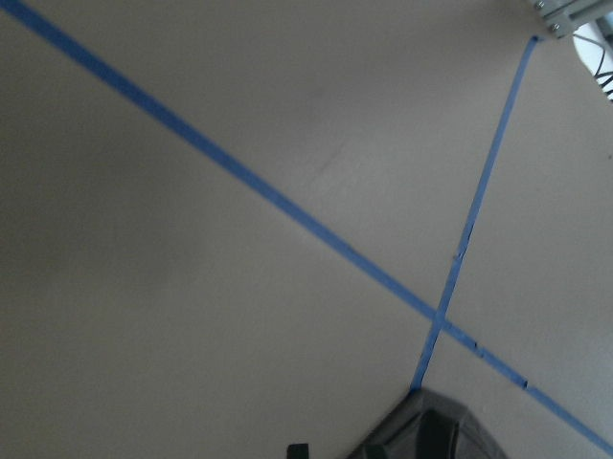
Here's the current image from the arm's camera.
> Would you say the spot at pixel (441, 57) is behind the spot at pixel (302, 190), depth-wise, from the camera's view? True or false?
True
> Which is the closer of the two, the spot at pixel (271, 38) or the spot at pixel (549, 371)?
The spot at pixel (271, 38)
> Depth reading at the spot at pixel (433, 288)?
About 35.0cm
